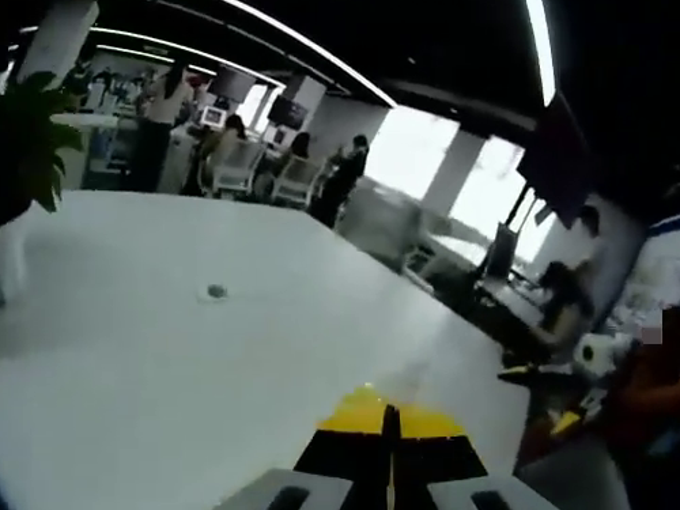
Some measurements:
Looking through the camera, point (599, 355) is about 25.2 cm away.
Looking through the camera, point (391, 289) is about 88.3 cm away.
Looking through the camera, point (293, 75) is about 580.5 cm away.
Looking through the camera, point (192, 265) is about 55.7 cm away.
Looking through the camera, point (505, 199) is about 423.6 cm away.
